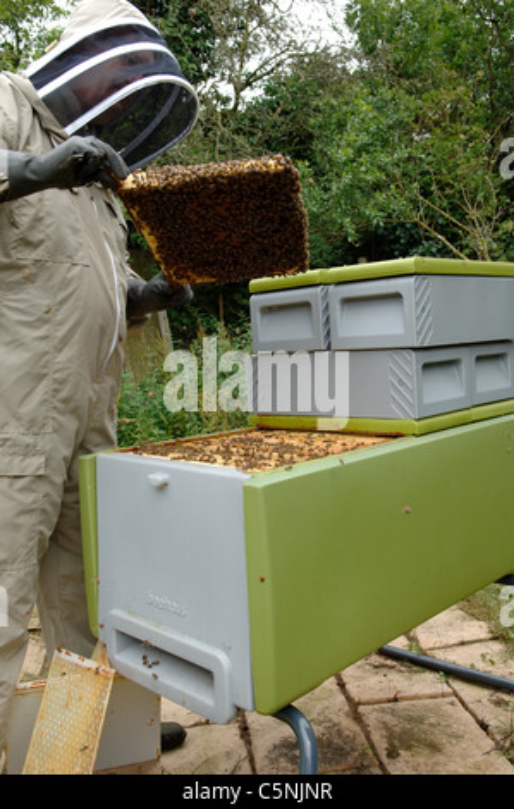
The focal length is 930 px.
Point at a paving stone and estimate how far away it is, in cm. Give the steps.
Position in the image: (327, 732)
Edge pixels: (251, 739), (365, 737)
Apparent size = √((365 − 251)² + (739 − 737)²) = 114 px
True size ≈ 29.3 cm
Distance = focal length × true size / apparent size = 930 × 29.3 / 114 = 239.0 cm
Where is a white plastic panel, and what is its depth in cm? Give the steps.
Position in the image: (176, 580)
Edge pixels: (152, 460), (203, 715)
Apparent size = √((203 − 152)² + (715 − 460)²) = 260 px
True size ≈ 49.7 cm
Distance = focal length × true size / apparent size = 930 × 49.7 / 260 = 177.8 cm
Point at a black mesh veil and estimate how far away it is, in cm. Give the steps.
Position in the image: (119, 90)
Edge pixels: (42, 59), (195, 121)
Apparent size = √((195 − 42)² + (121 − 59)²) = 165 px
True size ≈ 37.3 cm
Distance = focal length × true size / apparent size = 930 × 37.3 / 165 = 210.2 cm
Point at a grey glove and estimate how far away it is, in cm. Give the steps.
Position in the image: (64, 167)
Edge pixels: (7, 174), (122, 160)
Apparent size = √((122 − 7)² + (174 − 160)²) = 116 px
True size ≈ 22.4 cm
Distance = focal length × true size / apparent size = 930 × 22.4 / 116 = 179.6 cm
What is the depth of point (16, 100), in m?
1.960
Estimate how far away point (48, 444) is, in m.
1.922
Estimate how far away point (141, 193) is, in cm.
197.5
